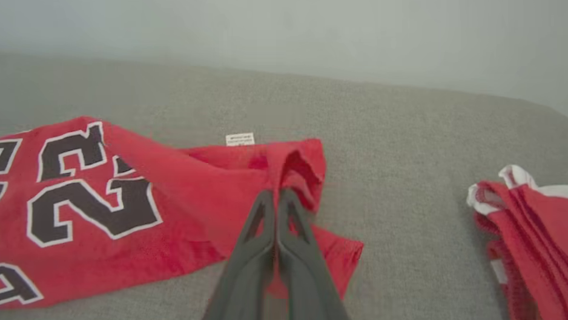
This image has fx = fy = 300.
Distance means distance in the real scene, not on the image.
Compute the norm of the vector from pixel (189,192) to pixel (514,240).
7.7 inches
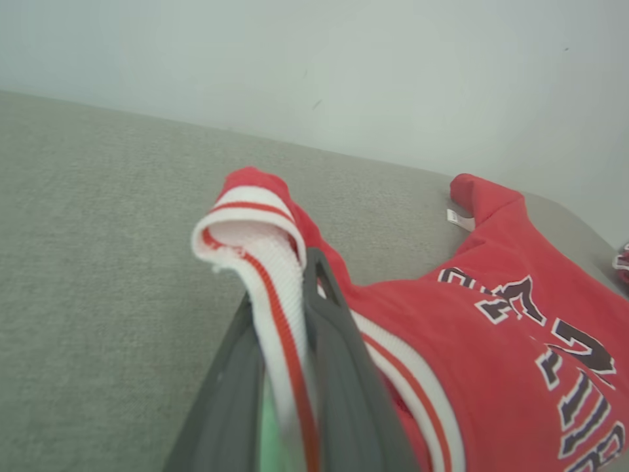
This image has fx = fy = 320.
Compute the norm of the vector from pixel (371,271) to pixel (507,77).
19.9 inches
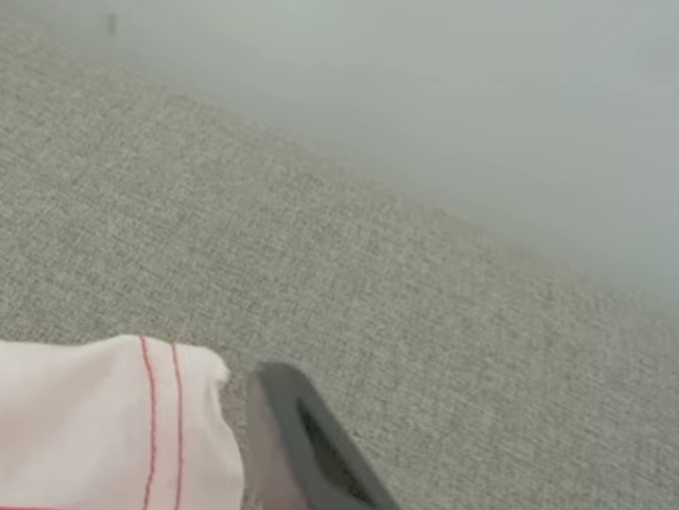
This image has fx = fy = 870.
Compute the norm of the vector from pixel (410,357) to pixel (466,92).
7.5 inches
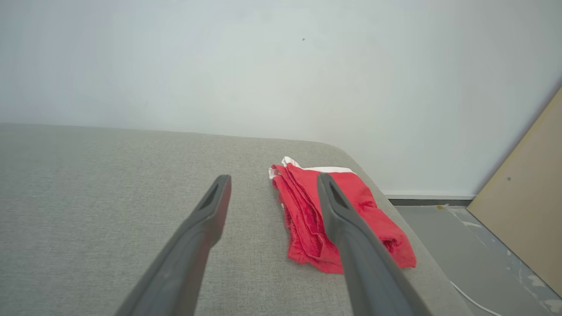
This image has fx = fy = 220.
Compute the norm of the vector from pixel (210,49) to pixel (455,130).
30.9 inches
